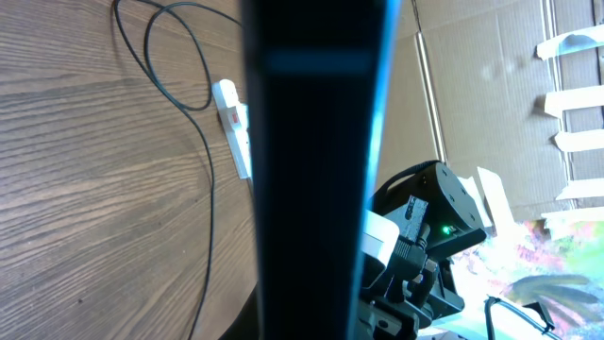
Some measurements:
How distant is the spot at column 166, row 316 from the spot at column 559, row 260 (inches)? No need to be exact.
approximately 42 in
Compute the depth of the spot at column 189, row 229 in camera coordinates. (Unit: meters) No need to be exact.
approximately 0.48 m
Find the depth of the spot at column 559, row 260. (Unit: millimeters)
approximately 897 mm
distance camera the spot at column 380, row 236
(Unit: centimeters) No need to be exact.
approximately 15 cm
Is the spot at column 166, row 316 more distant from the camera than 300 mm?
yes
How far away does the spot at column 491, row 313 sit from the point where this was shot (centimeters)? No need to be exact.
approximately 31 cm
